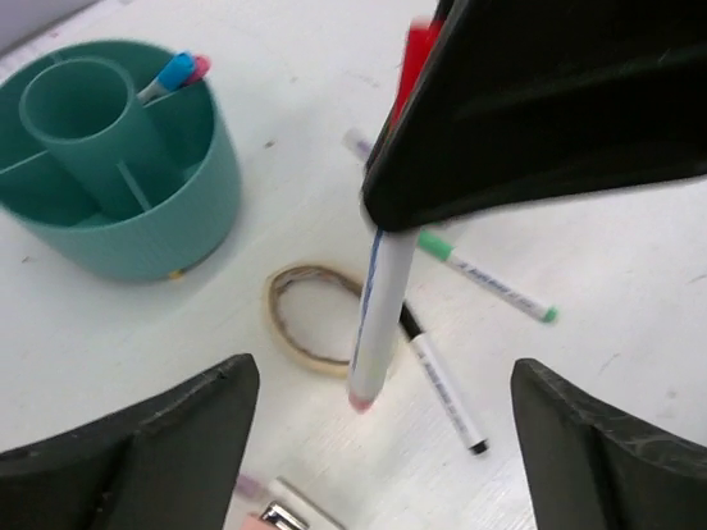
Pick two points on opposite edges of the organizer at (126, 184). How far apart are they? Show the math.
Physical span ~ 16.2 cm
Edges: (120, 41), (120, 278)
Apparent span = 278 - 41 = 237 px
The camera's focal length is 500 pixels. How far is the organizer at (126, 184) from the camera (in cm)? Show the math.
Depth = focal length * physical span / apparent span = 500 * 16.2 / 237 = 34.2 cm
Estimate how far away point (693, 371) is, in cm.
37.7
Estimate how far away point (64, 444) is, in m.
0.082
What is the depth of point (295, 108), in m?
0.444
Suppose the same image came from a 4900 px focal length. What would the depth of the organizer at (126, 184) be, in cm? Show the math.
Depth = focal length * physical span / apparent span = 4900 * 16.2 / 237 = 334.9 cm
